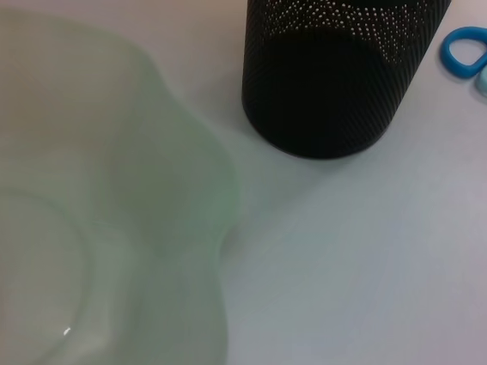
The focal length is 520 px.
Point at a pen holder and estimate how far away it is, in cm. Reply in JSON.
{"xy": [330, 64], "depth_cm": 20.7}
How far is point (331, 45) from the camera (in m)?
0.198
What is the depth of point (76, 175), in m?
0.254
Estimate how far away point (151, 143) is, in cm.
22.3
